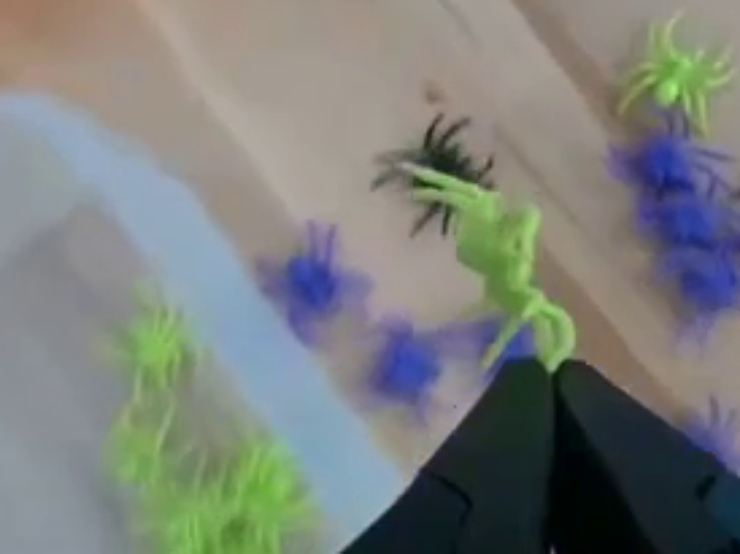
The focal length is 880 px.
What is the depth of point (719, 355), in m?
0.241
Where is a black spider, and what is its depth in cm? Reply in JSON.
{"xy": [441, 155], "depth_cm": 24.8}
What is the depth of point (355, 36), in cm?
25.1
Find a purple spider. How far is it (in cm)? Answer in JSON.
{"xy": [314, 287], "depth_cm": 25.1}
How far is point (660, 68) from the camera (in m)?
0.242
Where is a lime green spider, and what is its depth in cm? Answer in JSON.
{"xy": [681, 74], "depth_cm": 24.1}
